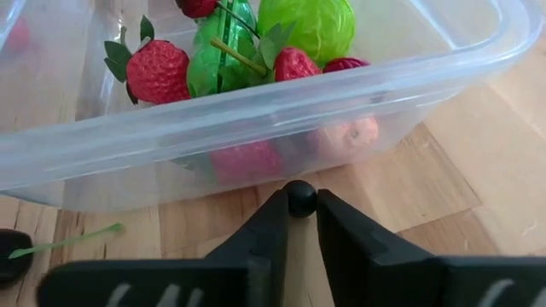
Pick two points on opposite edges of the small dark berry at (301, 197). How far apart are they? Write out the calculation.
Real size ≈ 1.5 cm
Edges: (297, 180), (306, 216)
Apparent size = √((306 − 297)² + (216 − 180)²) = 37 px
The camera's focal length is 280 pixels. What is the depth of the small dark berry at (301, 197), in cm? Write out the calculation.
Depth = focal length × real size / apparent size = 280 × 1.5 / 37 = 11.4 cm
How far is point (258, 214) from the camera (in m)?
0.083
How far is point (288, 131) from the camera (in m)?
0.075
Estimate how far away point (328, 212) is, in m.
0.085
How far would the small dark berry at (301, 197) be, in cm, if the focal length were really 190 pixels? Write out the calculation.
Depth = focal length × real size / apparent size = 190 × 1.5 / 37 = 7.7 cm
